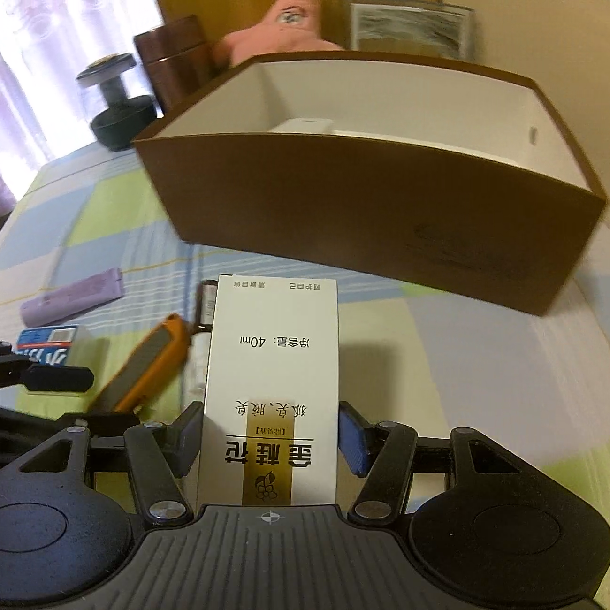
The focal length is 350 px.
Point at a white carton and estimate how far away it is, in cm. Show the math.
Position in the image: (269, 446)
Opposite edges: (206, 390), (337, 394)
Apparent size = sqrt((337 - 206)^2 + (394 - 390)^2) = 131 px
Physical size ≈ 5.0 cm
Distance = focal length * physical size / apparent size = 350 * 5.0 / 131 = 13.4 cm
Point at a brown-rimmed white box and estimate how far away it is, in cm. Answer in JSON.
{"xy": [444, 174], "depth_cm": 16.7}
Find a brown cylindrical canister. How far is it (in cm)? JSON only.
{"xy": [175, 51], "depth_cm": 38.9}
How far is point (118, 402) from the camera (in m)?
0.224
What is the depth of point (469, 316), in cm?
22.9
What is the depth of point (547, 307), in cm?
20.3
